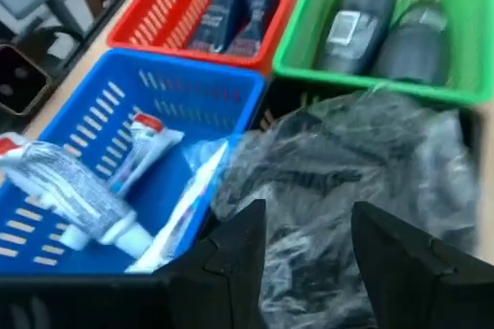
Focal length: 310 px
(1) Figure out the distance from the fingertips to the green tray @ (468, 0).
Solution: 8 in
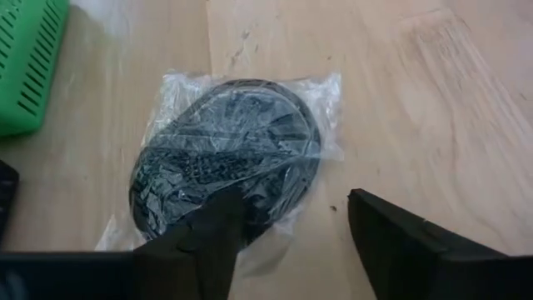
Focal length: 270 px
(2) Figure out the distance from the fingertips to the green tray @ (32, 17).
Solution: 8 in
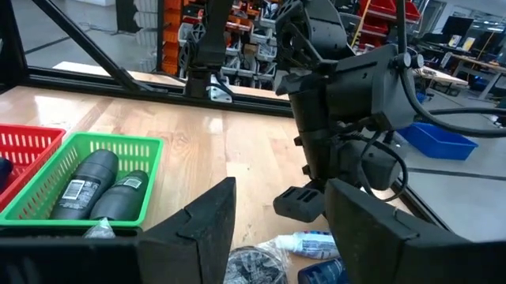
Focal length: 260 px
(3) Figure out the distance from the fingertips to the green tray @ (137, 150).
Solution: 12 in
